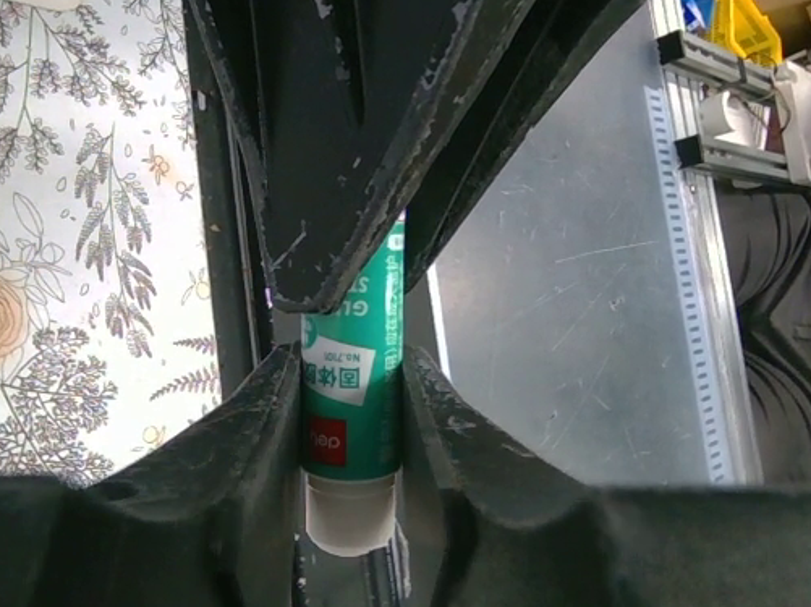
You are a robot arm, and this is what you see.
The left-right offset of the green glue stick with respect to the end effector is 1 millimetre to the right.
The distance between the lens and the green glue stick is 125 millimetres.
